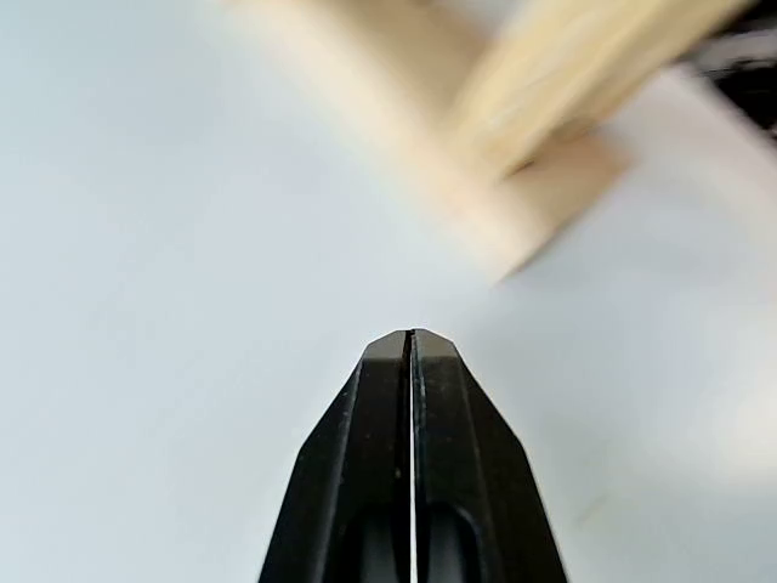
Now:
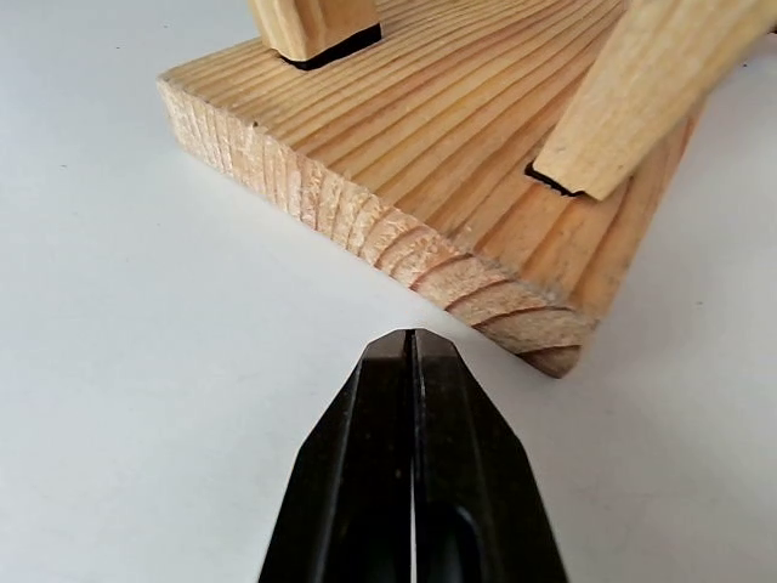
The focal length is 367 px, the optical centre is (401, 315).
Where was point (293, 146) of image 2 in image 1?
moved
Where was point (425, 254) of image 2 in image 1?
moved
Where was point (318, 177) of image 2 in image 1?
moved
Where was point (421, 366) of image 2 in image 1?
on the gripper
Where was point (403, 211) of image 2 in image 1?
moved
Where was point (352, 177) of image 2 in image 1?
moved
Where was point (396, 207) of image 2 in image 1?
moved
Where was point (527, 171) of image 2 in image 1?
moved
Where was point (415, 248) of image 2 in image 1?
moved
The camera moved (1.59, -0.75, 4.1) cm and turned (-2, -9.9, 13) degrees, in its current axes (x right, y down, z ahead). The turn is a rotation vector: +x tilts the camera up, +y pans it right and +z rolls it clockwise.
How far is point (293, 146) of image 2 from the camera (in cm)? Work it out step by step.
In image 1: it moved, so can't triangulate
Depth ≈ 11.2 cm
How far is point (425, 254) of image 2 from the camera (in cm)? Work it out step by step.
In image 1: it moved, so can't triangulate
Depth ≈ 10.4 cm
